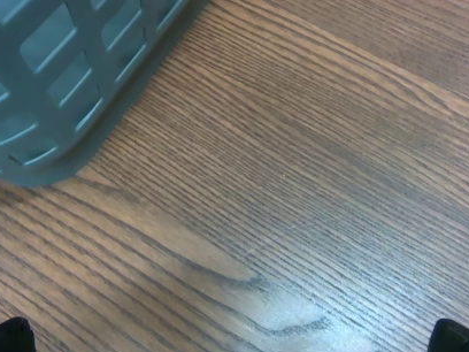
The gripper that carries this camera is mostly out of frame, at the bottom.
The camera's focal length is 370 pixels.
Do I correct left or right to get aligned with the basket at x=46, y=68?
The basket at x=46, y=68? left.
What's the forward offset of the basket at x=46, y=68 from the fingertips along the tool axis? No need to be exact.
About 6 cm.
